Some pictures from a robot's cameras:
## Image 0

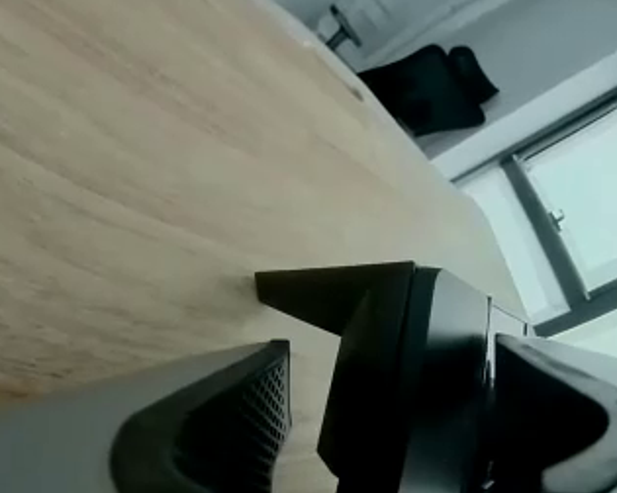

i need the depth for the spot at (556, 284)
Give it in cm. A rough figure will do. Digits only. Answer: 104
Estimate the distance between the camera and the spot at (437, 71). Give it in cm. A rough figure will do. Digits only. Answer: 117
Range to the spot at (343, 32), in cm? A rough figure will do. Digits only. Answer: 101
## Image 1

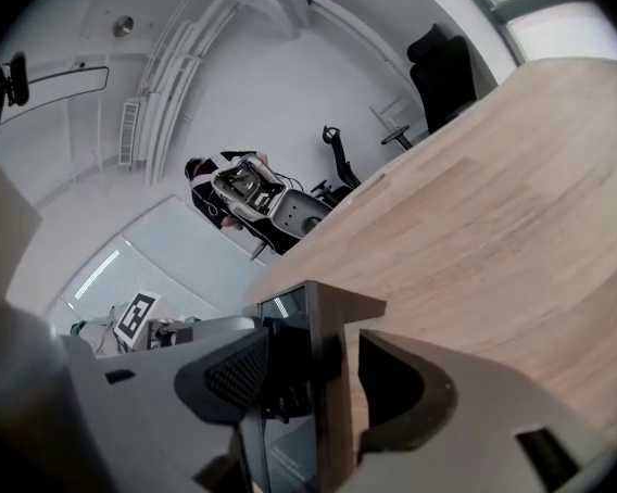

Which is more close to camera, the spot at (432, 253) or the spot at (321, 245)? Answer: spot at (432, 253)
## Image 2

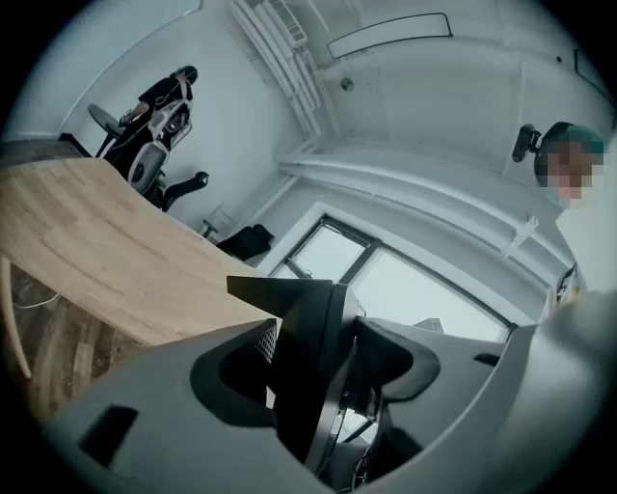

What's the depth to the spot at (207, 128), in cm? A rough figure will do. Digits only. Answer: 143
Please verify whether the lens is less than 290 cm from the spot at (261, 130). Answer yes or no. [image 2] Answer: Yes
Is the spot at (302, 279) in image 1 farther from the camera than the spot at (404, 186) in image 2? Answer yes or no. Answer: No
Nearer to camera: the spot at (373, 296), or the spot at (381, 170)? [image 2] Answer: spot at (381, 170)
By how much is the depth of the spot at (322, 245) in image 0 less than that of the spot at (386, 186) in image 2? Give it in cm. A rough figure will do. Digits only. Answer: 97
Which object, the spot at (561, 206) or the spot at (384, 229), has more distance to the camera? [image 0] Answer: spot at (561, 206)
